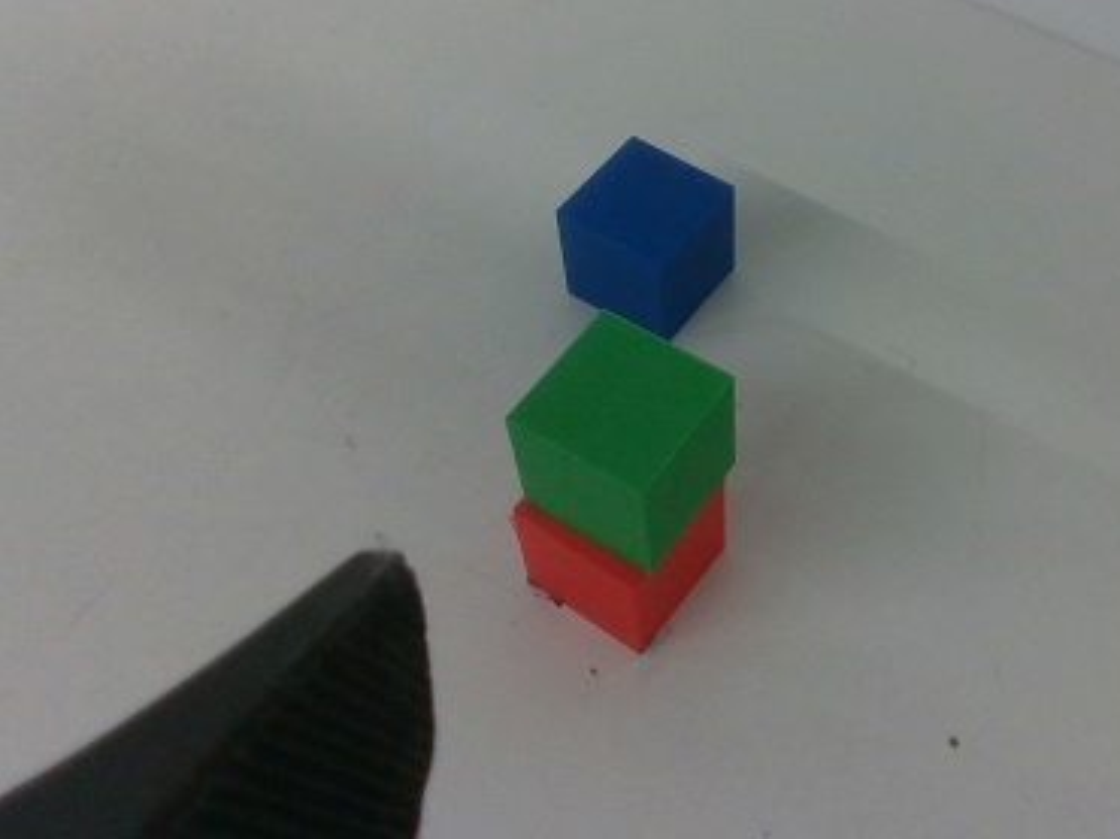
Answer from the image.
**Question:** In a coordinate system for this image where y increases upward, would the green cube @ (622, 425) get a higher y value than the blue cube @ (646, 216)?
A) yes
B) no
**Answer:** B)

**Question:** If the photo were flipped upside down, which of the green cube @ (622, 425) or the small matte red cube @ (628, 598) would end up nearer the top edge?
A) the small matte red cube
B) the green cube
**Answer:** A)

